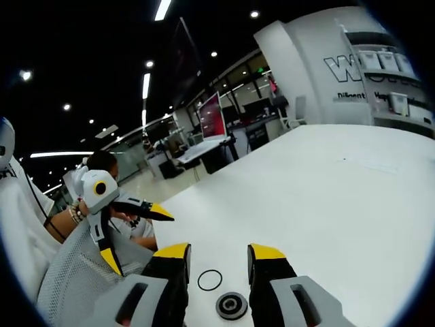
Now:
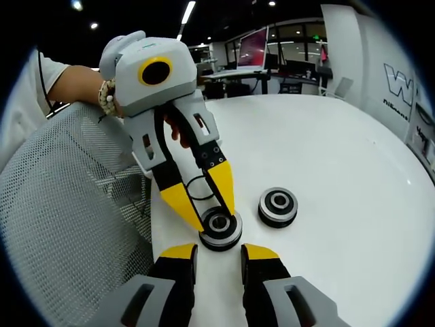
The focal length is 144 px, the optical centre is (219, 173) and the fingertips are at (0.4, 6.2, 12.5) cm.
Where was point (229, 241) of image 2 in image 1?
[238, 315]
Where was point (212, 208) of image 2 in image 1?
[223, 294]
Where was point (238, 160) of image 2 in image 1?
[234, 238]
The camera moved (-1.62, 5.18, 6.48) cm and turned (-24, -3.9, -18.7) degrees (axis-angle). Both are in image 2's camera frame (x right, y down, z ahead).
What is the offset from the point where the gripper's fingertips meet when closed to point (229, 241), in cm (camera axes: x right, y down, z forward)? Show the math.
Same point in image 1: (238, 315)
Lens distortion: too large to triangulate
Estimated depth ≈ 11.4 cm
Right of the camera ≈ 0.9 cm
Down from the camera ≈ 5.8 cm
Offset = (right, down, depth) − fingertips = (0.9, 5.8, 11.4) − (0.4, 6.2, 12.5) = (0.5, -0.4, -1.1) cm
Is that point where the fingertips would close? yes
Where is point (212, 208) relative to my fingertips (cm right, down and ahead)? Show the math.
Same point in image 1: (223, 294)
Lens distortion: too large to triangulate
Estimated depth ≈ 14.1 cm
Right of the camera = (x − centre x) × depth / focal length = (212 − 219) × 14.1 / 144 = -0.7 cm
Down from the camera = (y − centre y) × depth / focal length = (208 − 173) × 14.1 / 144 = 3.4 cm
Offset = (right, down, depth) − fingertips = (-0.7, 3.4, 14.1) − (0.4, 6.2, 12.5) = (-1.1, -2.8, 1.6) cm
Is that point where the fingertips would close? no
